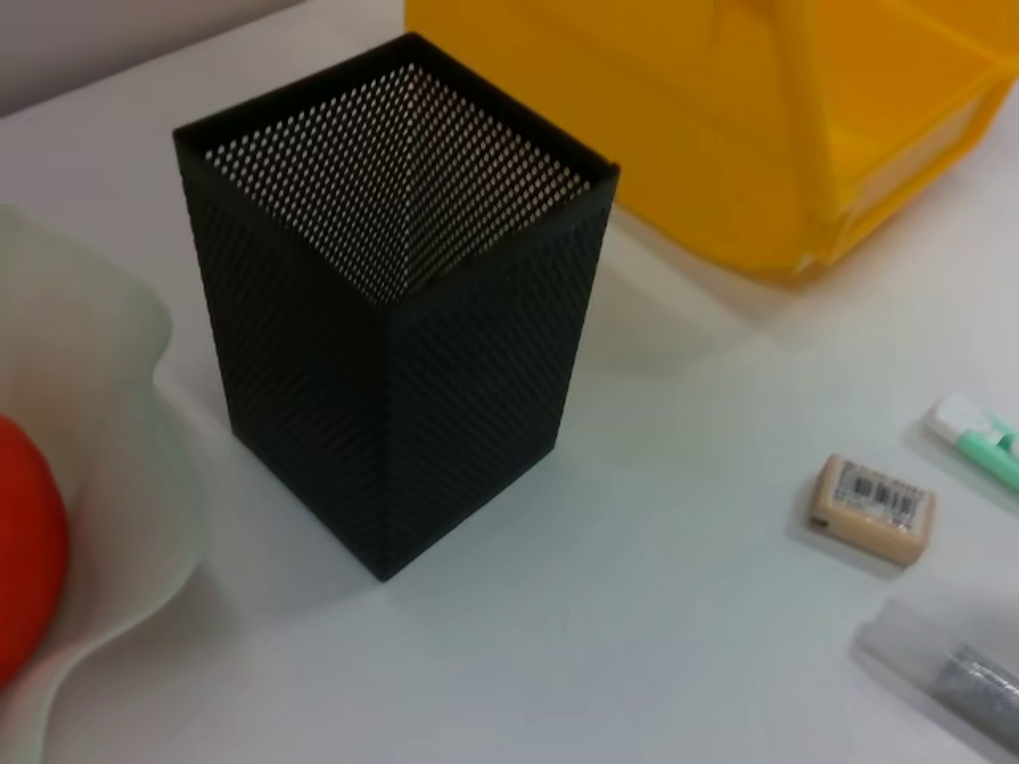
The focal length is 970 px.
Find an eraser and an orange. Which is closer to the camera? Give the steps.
Eraser: at (866, 506), depth: about 28.6 cm
Orange: at (24, 541), depth: about 22.7 cm
Depths: 22.7 < 28.6
Closer: orange
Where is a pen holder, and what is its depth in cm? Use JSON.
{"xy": [397, 349], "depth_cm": 19.6}
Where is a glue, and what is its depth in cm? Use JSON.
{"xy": [956, 675], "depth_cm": 26.3}
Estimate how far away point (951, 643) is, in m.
0.269
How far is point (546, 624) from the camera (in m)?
0.266
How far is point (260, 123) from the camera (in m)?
0.226
